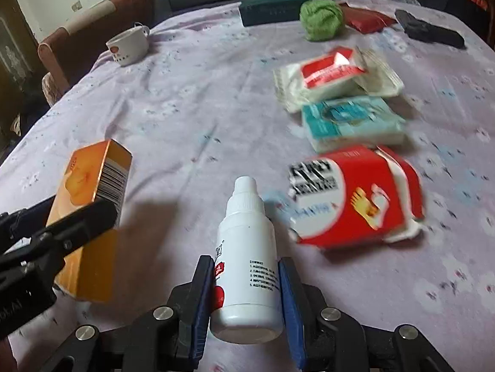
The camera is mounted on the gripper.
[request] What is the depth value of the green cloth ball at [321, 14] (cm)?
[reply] 31.0 centimetres
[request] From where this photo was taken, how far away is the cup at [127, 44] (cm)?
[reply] 42.8 centimetres
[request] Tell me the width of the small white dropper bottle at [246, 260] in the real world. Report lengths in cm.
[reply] 2.7 centimetres
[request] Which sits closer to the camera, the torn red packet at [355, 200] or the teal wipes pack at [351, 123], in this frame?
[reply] the torn red packet
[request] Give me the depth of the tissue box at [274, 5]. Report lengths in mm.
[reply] 400 millimetres
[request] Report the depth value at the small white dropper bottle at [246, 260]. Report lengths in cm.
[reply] 10.4 centimetres
